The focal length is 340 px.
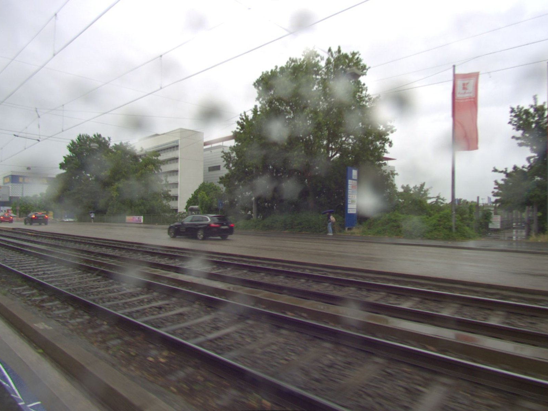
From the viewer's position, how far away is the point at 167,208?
57678 mm

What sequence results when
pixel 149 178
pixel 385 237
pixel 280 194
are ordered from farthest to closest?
pixel 149 178, pixel 280 194, pixel 385 237

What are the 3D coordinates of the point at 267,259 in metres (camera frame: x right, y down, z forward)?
(-0.21, 1.77, 11.62)

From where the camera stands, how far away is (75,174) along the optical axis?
60829 millimetres

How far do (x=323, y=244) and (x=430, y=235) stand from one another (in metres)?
6.95

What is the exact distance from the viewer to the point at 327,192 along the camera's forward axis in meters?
27.5

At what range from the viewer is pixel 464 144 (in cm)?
1945

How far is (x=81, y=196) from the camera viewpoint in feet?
196

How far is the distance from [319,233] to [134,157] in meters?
53.3

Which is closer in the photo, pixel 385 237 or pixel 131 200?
pixel 385 237

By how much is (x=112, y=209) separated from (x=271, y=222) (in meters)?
42.7

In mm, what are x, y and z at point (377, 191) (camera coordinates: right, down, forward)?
(8994, -1198, 29431)

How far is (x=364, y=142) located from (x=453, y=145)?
5.89 metres

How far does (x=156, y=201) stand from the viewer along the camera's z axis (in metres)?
58.0

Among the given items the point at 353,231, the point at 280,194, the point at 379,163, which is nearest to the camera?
the point at 353,231

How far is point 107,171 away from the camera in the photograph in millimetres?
62300

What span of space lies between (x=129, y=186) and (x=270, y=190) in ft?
131

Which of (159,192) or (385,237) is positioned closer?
(385,237)

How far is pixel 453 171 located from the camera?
64.7 ft

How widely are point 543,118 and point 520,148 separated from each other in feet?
6.90

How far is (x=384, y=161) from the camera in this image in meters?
31.9

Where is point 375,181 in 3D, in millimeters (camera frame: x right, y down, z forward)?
(8716, -2005, 29283)

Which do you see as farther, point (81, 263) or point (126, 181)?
point (126, 181)
